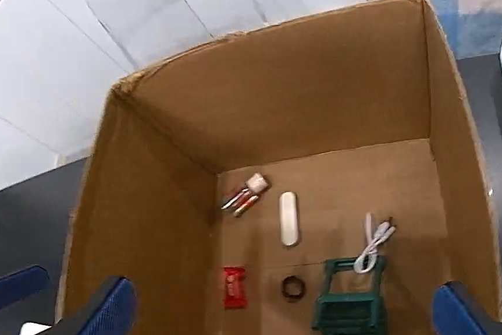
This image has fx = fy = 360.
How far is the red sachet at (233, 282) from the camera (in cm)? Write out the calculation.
Physical size ~ 4.4 cm
Edges: (233, 267), (235, 309)
Size in the image = sqrt((235 - 233)**2 + (309 - 267)**2) = 42 px
Depth = focal length * physical size / size in the image = 360 * 4.4 / 42 = 37.7 cm
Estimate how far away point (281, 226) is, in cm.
36.3
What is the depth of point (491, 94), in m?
0.34
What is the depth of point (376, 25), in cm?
20.7
